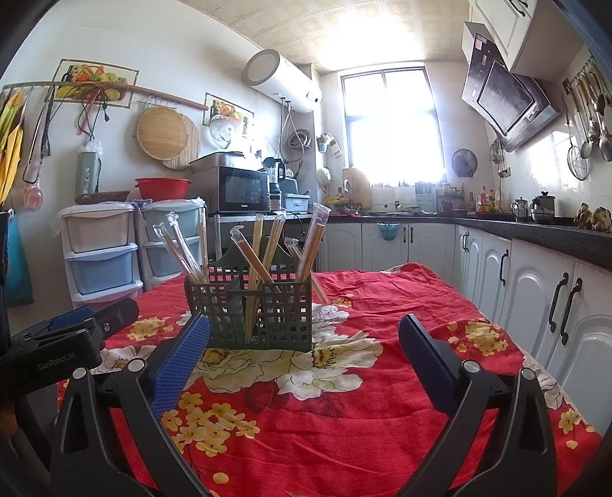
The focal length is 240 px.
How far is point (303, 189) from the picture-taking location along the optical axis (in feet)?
8.028

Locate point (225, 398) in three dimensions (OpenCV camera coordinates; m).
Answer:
(-0.084, 0.157, 0.207)

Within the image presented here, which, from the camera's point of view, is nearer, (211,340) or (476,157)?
(211,340)

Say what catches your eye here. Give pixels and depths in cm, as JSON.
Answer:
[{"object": "dark green lattice utensil basket", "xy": [253, 317], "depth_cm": 30.4}, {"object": "red flowered tablecloth", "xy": [402, 305], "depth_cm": 42.4}]

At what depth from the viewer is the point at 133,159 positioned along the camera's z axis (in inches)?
38.65

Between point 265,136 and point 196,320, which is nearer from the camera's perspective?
point 196,320

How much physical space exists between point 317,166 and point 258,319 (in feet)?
7.657

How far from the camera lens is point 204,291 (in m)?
0.299

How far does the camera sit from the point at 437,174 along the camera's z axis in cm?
213.1

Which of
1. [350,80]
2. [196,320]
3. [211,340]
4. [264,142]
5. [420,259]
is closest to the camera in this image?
[196,320]

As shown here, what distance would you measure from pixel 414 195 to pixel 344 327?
226.7 cm

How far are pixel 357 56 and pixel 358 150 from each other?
1.258m

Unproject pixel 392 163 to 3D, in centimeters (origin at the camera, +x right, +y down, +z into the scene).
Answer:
(99.5, -99.5, 236.6)

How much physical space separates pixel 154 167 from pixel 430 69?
119.51 inches

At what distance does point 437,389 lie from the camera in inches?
2.54

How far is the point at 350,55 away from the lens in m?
2.014

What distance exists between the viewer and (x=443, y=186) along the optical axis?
2004 mm

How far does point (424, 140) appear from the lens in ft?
7.072
